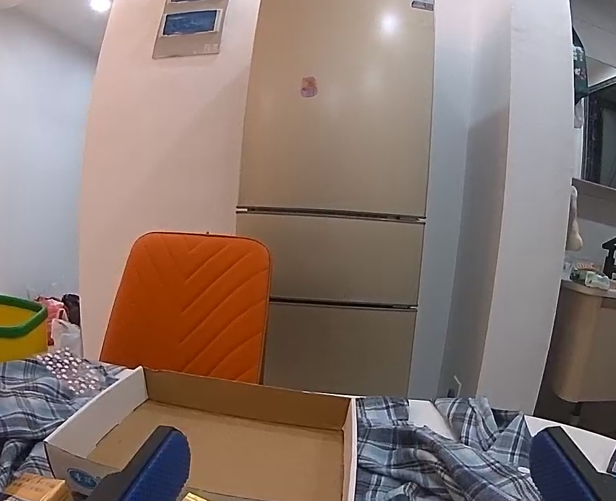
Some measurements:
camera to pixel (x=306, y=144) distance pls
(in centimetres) Approx. 109.2 centimetres
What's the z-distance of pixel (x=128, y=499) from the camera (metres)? Approx. 0.071 metres
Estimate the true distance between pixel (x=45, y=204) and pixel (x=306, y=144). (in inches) Approx. 108.9 inches
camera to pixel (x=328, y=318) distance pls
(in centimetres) Approx. 112.0 centimetres
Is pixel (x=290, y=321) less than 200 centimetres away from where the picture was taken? Yes
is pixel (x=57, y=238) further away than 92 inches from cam Yes
